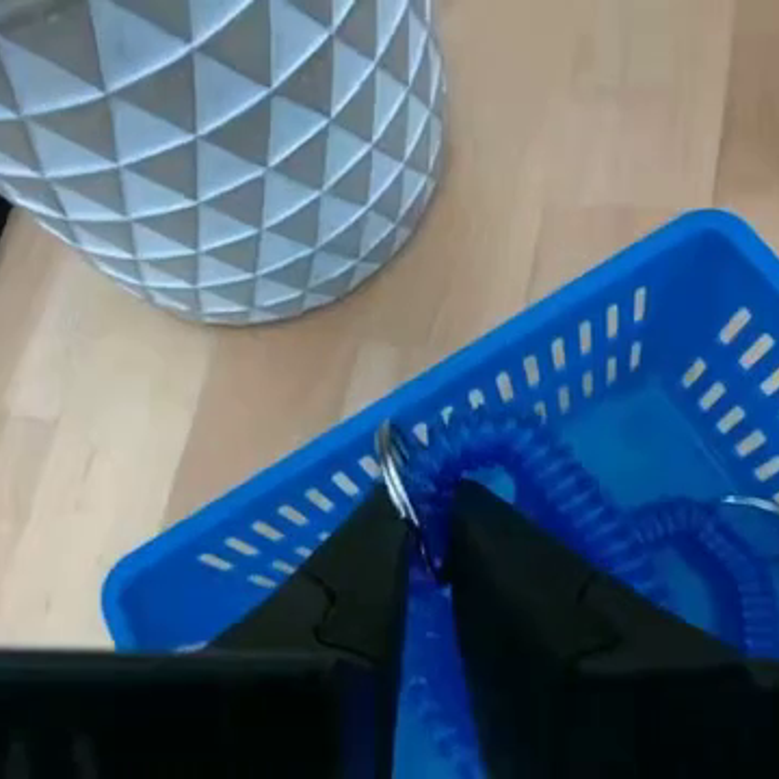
Question: The gripper should point straight at the blue tray at (615, 355). How far must it move in each in-plane direction?
Answer: Shift it 51 mm right and 6 mm up.

Question: Robot self-check: advance 90 mm in gripper direction; still short of the blue tray at (615, 355)?
Answer: nope

